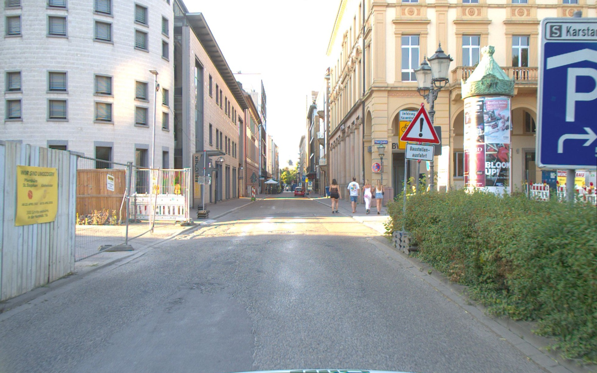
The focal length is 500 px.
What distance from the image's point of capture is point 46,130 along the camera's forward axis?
74.3 ft

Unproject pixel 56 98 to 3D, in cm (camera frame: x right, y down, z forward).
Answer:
(-1109, -362, 2251)

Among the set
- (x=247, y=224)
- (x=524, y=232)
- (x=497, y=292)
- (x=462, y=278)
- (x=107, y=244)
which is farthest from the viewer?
(x=247, y=224)

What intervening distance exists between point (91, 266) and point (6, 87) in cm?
1735

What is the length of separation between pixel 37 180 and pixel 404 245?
23.2 feet

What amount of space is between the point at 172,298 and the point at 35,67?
19909 mm

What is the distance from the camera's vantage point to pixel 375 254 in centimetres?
1099

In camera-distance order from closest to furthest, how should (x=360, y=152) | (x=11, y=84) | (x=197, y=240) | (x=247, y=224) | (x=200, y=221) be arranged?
(x=197, y=240)
(x=247, y=224)
(x=200, y=221)
(x=11, y=84)
(x=360, y=152)

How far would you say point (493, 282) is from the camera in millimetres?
6506

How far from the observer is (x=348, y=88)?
148 feet

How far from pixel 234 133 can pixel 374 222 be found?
39.2 metres

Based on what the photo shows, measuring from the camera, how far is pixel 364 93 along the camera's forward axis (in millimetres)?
35591

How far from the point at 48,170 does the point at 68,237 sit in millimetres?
1316

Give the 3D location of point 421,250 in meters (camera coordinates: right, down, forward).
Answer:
(2.35, 1.28, 9.97)

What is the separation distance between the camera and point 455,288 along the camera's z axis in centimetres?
729

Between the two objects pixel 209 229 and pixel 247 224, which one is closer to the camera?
pixel 209 229

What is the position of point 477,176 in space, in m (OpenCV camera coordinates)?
(5.19, -0.20, 15.00)

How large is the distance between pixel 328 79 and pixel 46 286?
213ft

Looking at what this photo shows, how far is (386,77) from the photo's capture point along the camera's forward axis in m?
31.6

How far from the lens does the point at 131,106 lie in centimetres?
2447

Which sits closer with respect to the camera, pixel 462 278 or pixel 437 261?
pixel 462 278

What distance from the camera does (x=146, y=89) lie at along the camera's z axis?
83.3 ft

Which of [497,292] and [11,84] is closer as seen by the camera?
[497,292]
